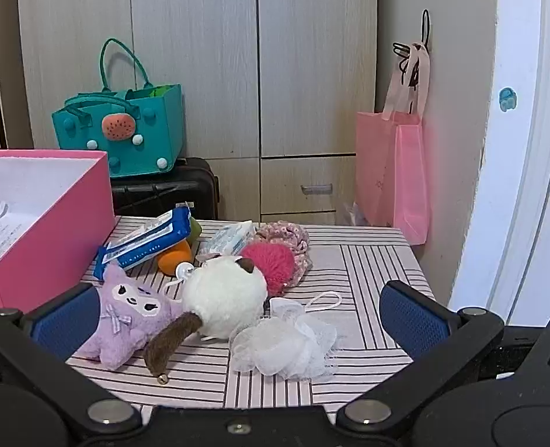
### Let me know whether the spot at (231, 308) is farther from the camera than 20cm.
Yep

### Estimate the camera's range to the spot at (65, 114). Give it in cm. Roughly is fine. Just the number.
97

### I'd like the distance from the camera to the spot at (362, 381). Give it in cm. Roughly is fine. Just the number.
36

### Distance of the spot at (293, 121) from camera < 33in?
Nope

